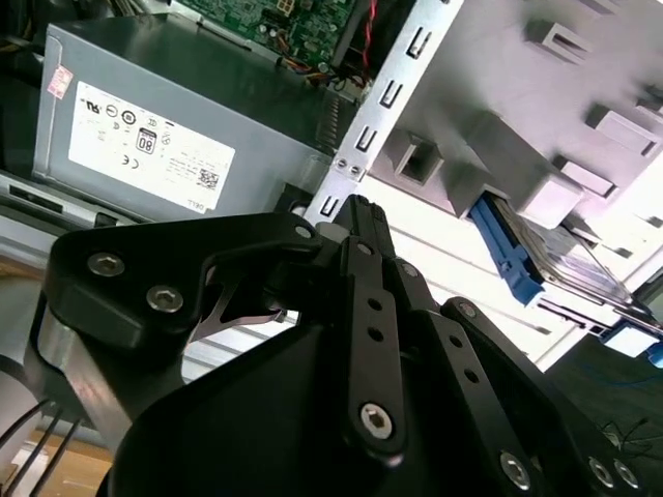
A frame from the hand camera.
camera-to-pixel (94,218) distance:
216 millimetres.
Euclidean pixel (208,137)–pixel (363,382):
164 millimetres.
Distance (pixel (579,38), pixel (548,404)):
293 millimetres.
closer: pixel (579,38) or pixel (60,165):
Pixel (60,165).
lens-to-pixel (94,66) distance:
184 millimetres.
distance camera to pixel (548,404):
91 millimetres.
